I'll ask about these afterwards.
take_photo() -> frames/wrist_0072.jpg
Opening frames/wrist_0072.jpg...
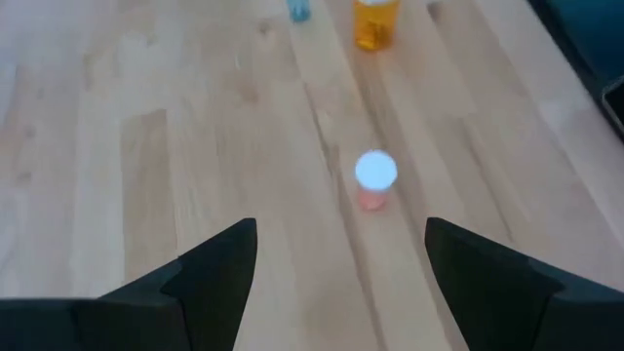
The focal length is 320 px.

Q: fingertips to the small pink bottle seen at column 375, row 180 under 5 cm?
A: no
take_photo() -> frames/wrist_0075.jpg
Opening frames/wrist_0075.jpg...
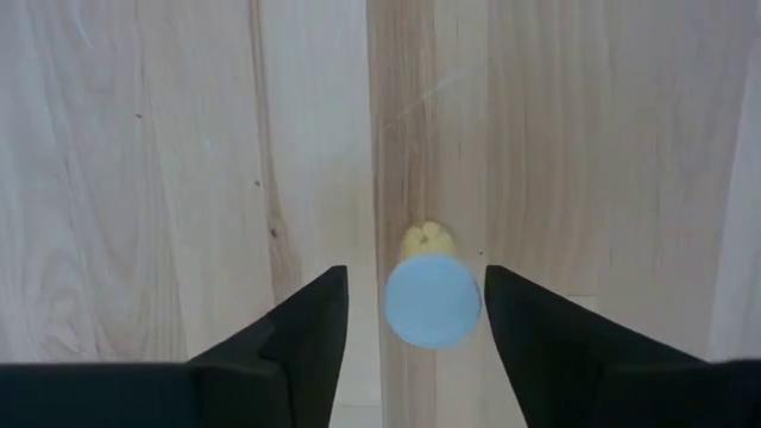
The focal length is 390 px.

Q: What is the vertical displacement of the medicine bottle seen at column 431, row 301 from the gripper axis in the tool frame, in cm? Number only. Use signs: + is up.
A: -0.3
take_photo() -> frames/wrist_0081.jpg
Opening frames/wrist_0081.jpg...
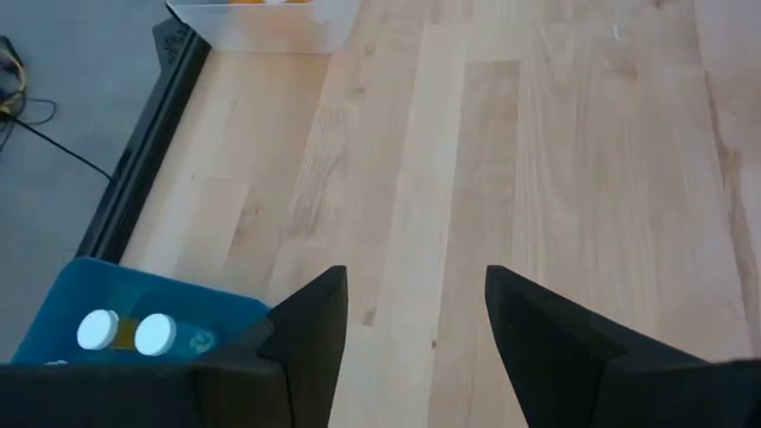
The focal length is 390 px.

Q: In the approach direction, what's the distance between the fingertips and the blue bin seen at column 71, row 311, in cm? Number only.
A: 14.7
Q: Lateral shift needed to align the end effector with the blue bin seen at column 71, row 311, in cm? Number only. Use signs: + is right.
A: -24.4
